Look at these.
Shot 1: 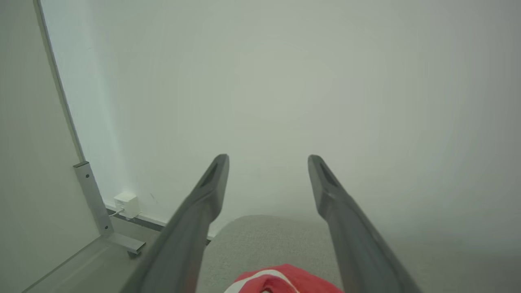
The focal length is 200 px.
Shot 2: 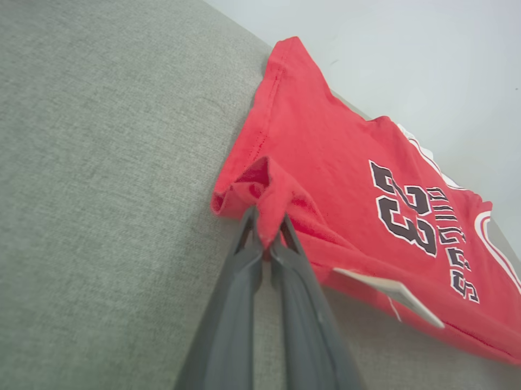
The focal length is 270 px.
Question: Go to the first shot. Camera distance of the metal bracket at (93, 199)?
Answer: 684 mm

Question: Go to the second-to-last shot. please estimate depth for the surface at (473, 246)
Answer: 451 mm

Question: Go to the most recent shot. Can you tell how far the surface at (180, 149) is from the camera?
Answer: 157 mm

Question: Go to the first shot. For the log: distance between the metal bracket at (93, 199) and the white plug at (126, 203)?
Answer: 124 mm

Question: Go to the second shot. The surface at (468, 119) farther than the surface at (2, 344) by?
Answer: 568 mm

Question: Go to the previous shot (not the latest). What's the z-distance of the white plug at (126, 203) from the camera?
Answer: 790 mm

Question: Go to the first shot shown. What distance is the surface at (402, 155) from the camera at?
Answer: 452 mm

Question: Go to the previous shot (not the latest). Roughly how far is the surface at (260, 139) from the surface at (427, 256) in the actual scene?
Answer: 432 mm

